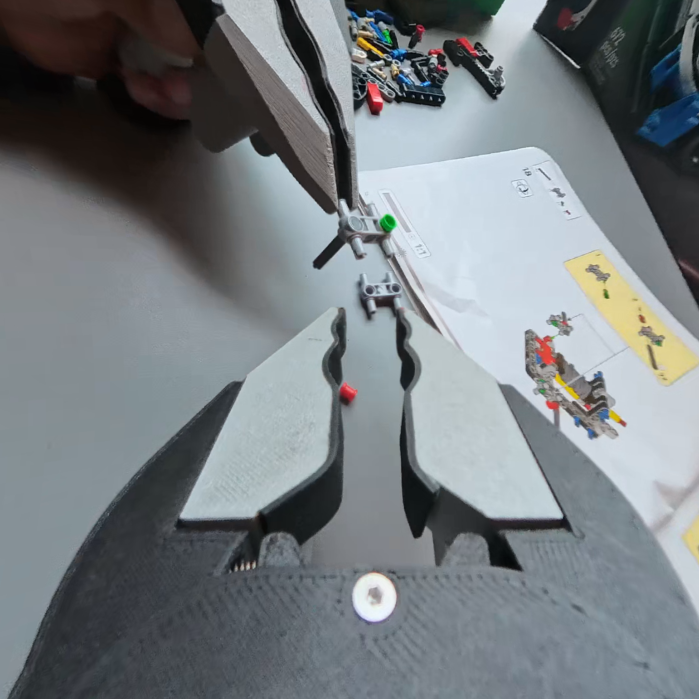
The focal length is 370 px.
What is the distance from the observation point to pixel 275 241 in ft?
0.67

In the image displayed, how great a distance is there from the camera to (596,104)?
35.9 centimetres

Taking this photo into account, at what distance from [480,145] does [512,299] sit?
14.4 centimetres

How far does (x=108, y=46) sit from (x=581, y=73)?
17.48 inches

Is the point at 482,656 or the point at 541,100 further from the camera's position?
the point at 541,100

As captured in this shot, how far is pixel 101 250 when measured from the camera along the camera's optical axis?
0.589 feet

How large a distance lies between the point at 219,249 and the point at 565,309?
0.22m

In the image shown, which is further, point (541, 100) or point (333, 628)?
point (541, 100)

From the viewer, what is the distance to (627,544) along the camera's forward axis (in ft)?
0.19

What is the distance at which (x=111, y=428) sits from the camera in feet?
0.50

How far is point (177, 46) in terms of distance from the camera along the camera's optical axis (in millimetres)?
135

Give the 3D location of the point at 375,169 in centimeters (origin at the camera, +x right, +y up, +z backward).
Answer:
(1.8, 12.2, -24.5)

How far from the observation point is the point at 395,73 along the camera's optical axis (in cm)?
28.1

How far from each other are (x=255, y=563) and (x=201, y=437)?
0.095 feet

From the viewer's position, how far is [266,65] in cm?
11.8

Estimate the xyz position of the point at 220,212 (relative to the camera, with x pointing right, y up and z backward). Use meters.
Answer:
(-0.069, 0.075, -0.203)

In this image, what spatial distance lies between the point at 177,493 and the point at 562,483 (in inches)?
2.85

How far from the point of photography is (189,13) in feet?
0.38

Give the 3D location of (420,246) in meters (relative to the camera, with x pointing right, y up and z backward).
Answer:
(0.046, 0.065, -0.226)

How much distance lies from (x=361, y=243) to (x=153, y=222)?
0.12 meters

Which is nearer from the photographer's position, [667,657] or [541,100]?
[667,657]
